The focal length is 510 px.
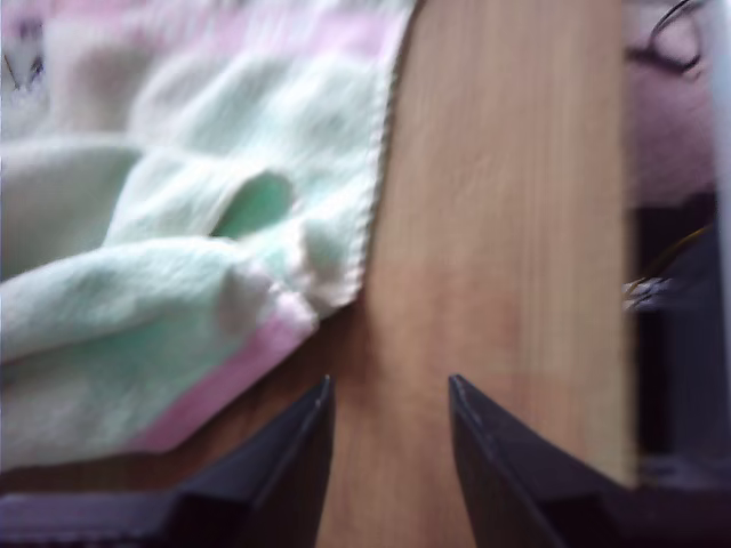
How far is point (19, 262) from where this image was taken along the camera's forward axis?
0.637ft

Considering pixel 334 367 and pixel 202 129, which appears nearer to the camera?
pixel 334 367

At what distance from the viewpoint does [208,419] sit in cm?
17.2

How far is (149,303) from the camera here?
0.510 feet

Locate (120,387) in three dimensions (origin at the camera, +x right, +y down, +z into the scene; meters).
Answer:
(-0.079, 0.034, 0.163)

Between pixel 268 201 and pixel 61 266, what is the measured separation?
0.066 metres

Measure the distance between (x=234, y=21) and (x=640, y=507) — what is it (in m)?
0.221

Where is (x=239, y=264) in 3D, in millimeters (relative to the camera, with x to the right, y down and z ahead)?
(-41, -5, 157)

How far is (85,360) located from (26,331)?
0.059ft

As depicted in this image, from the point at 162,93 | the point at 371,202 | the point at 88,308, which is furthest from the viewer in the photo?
the point at 162,93

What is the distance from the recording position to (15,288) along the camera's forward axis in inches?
6.18

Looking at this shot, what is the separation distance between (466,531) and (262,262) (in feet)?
0.329

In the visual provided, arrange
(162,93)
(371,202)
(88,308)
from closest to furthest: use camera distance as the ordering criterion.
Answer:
(88,308), (371,202), (162,93)

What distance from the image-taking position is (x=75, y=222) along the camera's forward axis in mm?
198

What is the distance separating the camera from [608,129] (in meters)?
0.170

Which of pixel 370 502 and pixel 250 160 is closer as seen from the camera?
pixel 370 502

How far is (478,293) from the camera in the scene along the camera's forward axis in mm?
166

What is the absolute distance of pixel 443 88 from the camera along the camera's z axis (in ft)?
0.613

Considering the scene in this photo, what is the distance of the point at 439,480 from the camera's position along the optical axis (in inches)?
6.09

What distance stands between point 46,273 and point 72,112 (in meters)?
0.087

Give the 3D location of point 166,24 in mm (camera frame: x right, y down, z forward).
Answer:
(-87, -108, 219)

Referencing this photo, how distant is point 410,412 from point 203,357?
68mm

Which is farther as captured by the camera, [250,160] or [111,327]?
[250,160]
